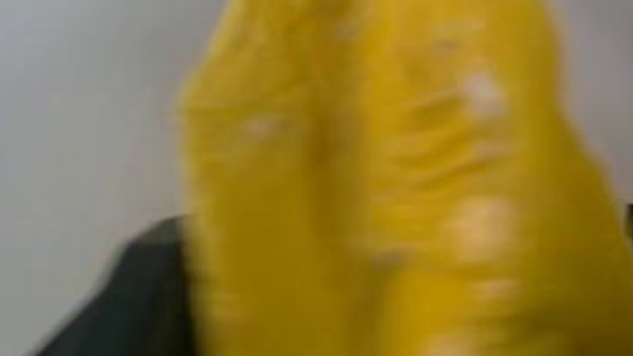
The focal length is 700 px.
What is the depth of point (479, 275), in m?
0.066
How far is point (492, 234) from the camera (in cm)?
6.7
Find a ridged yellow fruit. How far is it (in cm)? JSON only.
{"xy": [421, 296], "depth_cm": 6.7}
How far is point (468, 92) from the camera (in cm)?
7.3
